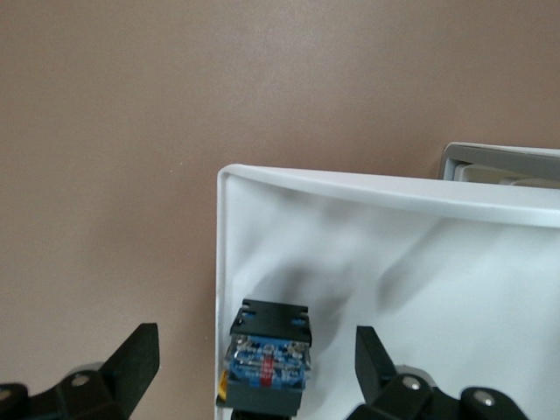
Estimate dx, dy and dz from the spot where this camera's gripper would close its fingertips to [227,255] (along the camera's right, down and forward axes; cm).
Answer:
(-2.0, -3.5, 2.7)

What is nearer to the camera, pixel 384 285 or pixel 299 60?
pixel 384 285

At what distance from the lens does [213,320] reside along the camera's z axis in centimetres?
33.7

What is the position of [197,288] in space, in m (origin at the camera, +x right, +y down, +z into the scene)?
(-0.082, 0.075, 0.328)

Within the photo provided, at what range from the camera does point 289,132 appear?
0.285m

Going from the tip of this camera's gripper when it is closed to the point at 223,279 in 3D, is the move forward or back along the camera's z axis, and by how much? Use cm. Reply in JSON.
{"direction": "forward", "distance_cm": 2.9}

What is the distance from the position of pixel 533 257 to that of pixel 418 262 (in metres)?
0.055

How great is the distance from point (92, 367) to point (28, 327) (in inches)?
12.32

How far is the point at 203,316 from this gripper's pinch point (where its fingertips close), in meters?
0.190

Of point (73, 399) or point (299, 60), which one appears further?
point (299, 60)

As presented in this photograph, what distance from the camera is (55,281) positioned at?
332 mm

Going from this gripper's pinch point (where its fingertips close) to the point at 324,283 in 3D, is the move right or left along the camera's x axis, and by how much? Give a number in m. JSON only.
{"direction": "right", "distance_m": 0.034}

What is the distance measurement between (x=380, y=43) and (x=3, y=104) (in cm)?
32.0

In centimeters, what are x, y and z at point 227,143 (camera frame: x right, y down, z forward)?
(-4.7, -5.8, 28.9)

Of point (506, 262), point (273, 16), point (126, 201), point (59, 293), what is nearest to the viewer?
point (506, 262)

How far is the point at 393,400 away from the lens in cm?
9.7

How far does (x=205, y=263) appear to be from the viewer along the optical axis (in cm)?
32.0

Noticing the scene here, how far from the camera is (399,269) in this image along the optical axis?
0.180 m

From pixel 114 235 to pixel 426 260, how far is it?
10.72 inches

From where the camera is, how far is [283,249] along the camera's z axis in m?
0.187

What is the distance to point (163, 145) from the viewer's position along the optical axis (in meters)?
0.292

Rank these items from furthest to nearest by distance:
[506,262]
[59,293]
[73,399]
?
[59,293] > [506,262] > [73,399]

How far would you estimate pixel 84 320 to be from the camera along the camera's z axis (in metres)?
0.343

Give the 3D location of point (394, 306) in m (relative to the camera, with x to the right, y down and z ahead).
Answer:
(0.062, 0.053, 0.186)

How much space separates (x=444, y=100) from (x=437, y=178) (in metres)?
0.065

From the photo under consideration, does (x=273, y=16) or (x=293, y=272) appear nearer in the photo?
(x=293, y=272)

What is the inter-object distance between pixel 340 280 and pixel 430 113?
0.173 m
